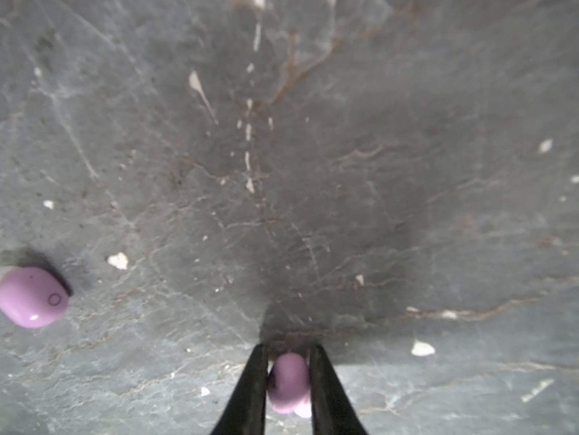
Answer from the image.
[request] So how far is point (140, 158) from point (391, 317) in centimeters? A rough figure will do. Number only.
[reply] 9
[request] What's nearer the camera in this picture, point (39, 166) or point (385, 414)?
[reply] point (39, 166)
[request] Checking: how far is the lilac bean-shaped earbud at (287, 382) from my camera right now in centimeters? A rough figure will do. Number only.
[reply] 9
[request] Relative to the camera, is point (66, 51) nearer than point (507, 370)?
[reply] yes
